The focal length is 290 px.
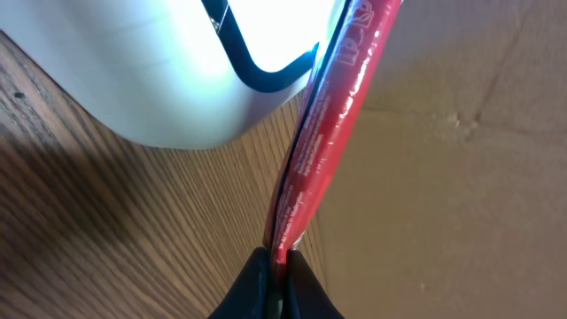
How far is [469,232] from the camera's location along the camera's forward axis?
22.0 cm

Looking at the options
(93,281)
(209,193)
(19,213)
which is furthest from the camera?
(209,193)

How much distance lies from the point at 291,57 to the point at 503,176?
17.4 cm

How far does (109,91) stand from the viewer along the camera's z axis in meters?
0.08

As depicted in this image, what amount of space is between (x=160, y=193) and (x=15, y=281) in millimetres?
60

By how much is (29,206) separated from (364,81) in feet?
0.39

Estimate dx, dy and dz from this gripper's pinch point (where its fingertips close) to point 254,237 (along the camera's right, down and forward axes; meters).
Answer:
(-0.020, 0.026, 0.125)

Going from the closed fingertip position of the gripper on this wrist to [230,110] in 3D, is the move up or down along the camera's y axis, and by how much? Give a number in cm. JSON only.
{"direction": "up", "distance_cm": 4.9}

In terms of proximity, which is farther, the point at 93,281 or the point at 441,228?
the point at 441,228

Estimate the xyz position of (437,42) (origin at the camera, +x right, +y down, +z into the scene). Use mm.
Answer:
(90, -66, 164)

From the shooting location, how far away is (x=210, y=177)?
0.556ft

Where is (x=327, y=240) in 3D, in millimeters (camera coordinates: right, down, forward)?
(54, 95, 332)

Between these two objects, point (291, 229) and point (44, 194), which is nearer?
point (291, 229)

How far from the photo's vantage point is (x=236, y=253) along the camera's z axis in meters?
0.21

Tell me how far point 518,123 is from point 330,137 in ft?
0.50

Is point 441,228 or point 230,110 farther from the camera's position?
point 441,228

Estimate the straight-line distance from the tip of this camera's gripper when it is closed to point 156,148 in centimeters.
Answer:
8.3

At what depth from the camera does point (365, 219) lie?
278mm

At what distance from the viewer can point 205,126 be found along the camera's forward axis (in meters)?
0.08

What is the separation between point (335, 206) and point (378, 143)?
9.5 centimetres

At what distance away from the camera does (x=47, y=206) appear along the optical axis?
105 millimetres

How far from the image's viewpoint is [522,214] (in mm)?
190

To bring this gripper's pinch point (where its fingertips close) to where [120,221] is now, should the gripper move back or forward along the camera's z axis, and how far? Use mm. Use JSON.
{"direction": "forward", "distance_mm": 35}

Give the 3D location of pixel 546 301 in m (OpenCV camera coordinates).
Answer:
(0.199, 0.108, 0.215)

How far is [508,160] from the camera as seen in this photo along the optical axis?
0.18 metres

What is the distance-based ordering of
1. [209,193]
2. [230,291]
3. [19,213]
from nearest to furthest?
[230,291] < [19,213] < [209,193]

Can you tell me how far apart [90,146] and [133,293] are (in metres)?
0.08
